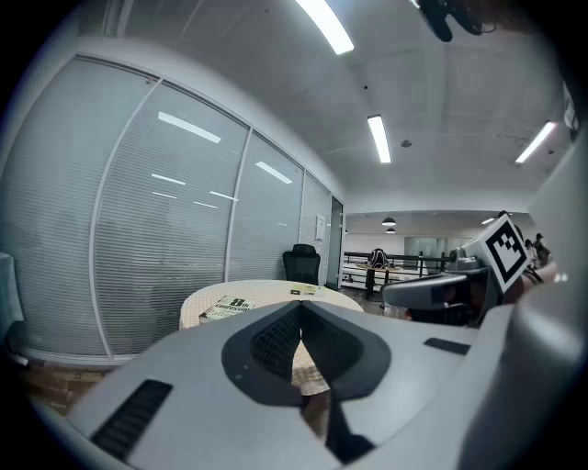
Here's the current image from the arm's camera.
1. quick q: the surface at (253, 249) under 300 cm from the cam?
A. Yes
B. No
A.
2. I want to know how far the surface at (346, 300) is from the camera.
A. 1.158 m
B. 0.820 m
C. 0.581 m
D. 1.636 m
B.
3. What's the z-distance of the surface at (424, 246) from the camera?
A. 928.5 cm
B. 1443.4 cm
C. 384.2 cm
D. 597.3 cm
C.
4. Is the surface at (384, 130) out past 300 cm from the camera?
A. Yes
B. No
B.
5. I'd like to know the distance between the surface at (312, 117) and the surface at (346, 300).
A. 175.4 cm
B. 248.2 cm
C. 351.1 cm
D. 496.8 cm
B.
